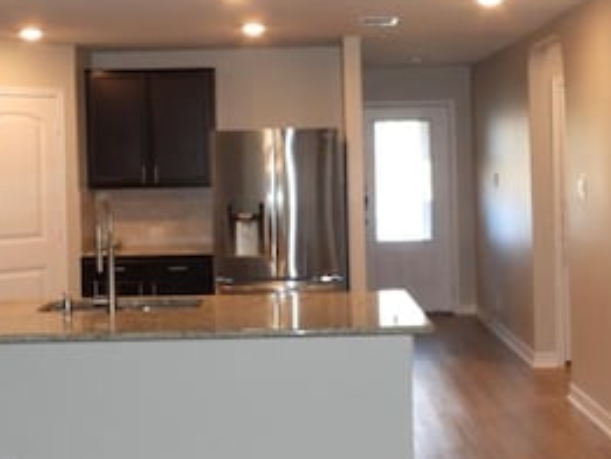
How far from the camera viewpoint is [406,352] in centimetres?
405

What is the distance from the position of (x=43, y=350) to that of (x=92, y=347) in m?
0.19

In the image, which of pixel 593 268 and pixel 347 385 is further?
pixel 593 268

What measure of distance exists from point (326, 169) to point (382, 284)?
3.02m

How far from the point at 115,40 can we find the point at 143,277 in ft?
5.30

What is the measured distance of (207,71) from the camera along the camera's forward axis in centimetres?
710

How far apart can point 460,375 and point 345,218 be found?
4.28 ft

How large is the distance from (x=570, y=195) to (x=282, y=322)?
2682mm

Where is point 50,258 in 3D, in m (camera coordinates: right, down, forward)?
(-1.71, 0.19, 6.76)

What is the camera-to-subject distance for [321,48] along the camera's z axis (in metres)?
7.32

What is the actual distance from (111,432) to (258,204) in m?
2.71

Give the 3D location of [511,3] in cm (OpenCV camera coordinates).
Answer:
(107, -118, 526)

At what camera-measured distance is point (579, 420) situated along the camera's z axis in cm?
573

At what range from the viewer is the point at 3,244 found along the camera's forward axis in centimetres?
651

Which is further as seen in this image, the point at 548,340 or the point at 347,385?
the point at 548,340

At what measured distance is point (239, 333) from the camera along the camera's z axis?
391 cm

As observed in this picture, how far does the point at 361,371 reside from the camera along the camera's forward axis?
13.3 feet

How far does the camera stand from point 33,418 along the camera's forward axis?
4044mm

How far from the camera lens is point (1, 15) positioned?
522 cm

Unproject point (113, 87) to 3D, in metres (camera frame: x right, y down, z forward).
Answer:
(-1.36, -1.00, 7.06)

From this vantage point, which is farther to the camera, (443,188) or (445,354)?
(443,188)

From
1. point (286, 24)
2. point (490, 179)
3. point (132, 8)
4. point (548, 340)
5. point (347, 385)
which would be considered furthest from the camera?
point (490, 179)

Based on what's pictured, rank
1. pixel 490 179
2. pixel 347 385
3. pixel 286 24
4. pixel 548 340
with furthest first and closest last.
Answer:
pixel 490 179 > pixel 548 340 > pixel 286 24 > pixel 347 385
